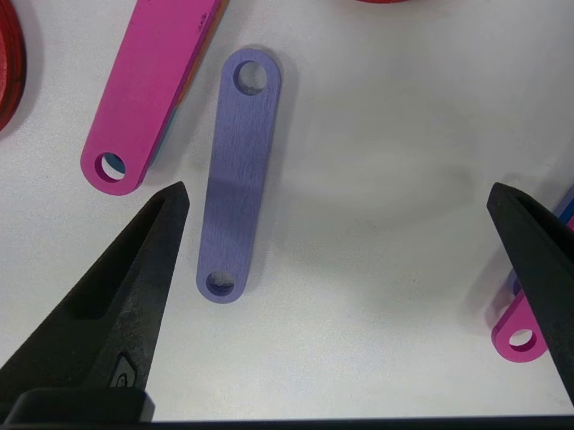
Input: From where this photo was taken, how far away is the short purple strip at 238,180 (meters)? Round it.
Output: The depth is 0.13 meters.
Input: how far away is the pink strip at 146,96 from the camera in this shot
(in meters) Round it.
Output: I'd say 0.12 meters.
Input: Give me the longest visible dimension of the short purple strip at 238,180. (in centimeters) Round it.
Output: 9 centimeters, roughly.
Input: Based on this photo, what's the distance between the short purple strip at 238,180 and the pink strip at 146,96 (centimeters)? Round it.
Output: Approximately 4 centimeters.
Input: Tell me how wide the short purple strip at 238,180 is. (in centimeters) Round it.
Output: I'd put it at 2 centimeters.
